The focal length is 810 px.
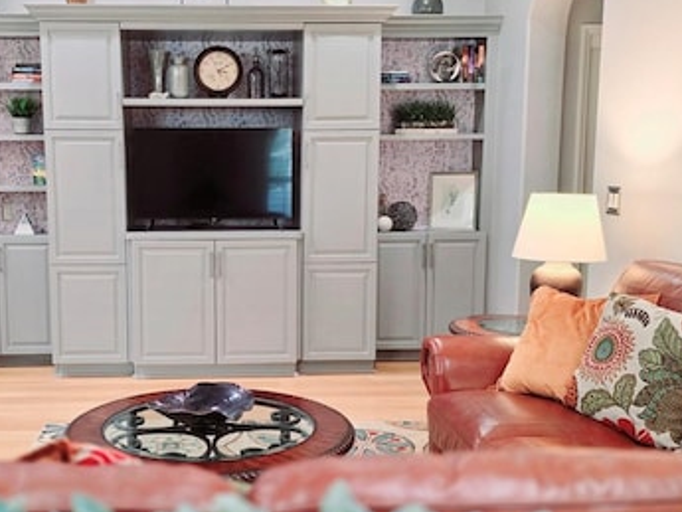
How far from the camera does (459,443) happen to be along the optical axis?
9.19 feet

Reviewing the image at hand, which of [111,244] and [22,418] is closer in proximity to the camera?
[22,418]

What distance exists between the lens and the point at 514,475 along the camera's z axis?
3.43ft

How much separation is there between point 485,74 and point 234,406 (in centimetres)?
353

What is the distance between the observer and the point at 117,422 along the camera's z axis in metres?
2.70

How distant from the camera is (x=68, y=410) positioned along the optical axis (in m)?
4.26

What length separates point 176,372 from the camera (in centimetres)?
502

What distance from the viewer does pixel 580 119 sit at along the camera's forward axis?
534 cm

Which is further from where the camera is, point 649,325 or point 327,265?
point 327,265

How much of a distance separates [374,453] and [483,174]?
8.17 feet

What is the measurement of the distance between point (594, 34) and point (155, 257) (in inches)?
120

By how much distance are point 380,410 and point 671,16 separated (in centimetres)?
232

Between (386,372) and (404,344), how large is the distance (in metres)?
0.31

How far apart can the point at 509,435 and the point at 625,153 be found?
5.86ft

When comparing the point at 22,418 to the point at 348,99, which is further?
the point at 348,99

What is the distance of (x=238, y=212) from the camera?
5.16 metres

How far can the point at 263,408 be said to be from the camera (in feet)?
9.74

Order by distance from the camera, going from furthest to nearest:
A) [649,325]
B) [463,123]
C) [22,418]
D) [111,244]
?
[463,123], [111,244], [22,418], [649,325]

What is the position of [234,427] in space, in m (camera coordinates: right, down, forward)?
(-0.36, 0.58, 2.70)

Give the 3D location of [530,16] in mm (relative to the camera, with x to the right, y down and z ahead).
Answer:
(1065, -1366, 4921)

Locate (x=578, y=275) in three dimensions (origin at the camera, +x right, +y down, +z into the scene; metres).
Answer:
(1.04, 0.09, 3.79)

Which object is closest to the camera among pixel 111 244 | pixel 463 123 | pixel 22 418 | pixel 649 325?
pixel 649 325

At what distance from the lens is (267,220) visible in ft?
17.1
